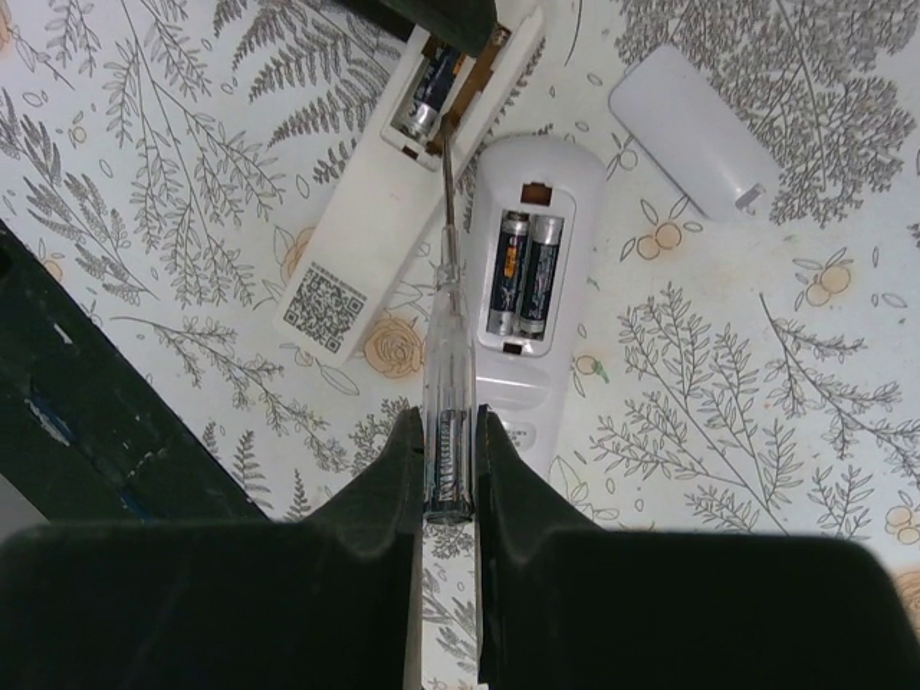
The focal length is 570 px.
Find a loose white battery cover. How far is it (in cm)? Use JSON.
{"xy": [693, 127], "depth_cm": 18.8}
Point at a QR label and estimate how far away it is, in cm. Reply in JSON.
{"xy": [325, 306], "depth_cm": 22.0}
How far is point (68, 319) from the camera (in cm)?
27.2
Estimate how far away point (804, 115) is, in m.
0.19
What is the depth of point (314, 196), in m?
0.23
